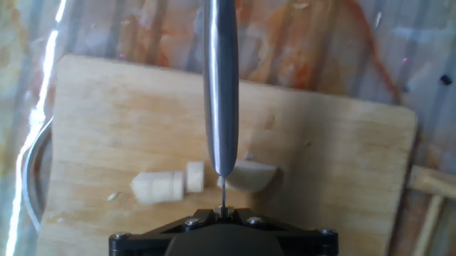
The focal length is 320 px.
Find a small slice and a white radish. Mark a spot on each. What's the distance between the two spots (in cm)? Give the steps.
Small slice: at (157, 187), depth ~ 27.4 cm
White radish: at (249, 178), depth ~ 29.7 cm
Gap in the image plane ~ 8.0 cm
Depth gap = 29.7 - 27.4 = 2.3 cm
Straight-line distance = sqrt(gap in the image plane**2 + depth gap**2) = sqrt(8.0**2 + 2.3**2) = 8.3 cm
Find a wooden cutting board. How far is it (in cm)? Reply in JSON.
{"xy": [336, 139], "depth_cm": 29.4}
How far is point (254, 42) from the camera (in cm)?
30.7
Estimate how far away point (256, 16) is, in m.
0.305
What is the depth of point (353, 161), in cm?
29.5
